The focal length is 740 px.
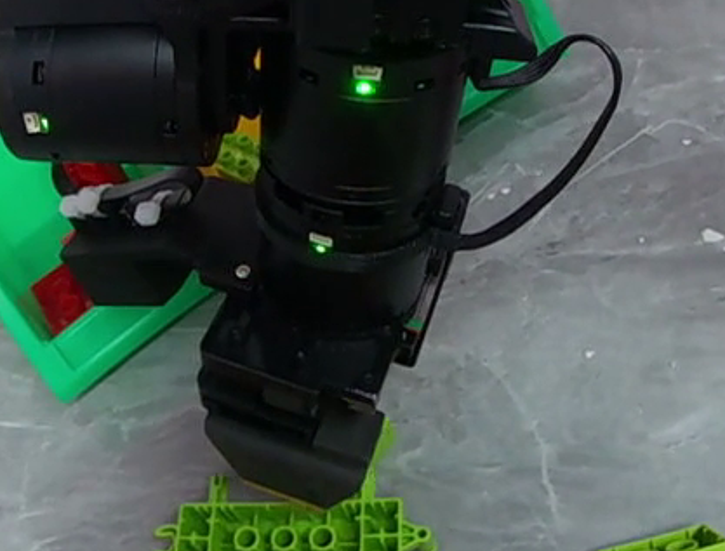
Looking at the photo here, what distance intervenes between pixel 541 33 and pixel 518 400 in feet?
0.775

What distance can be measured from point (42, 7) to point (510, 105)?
0.344 m

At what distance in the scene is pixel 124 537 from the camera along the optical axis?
0.315 metres

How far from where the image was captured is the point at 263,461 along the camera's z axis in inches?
9.89

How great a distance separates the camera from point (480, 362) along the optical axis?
341mm

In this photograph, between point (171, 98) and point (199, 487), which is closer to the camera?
point (171, 98)

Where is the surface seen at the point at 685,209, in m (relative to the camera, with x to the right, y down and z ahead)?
(0.178, -0.038, 0.373)

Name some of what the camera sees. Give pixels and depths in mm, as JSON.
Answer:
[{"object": "lime-green lego plate", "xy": [291, 537], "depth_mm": 286}]

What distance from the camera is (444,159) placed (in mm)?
192

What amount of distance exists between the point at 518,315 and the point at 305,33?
232mm

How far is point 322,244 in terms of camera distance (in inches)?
7.96

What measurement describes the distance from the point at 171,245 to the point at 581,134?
10.80 inches

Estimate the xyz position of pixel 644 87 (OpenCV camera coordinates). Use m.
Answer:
(0.184, -0.125, 0.442)

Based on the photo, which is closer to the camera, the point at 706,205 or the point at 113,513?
the point at 113,513

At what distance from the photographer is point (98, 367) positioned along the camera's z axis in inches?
13.51

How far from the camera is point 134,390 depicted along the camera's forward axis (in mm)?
368

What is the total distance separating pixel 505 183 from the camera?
16.11 inches

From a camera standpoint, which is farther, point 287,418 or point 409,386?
point 409,386
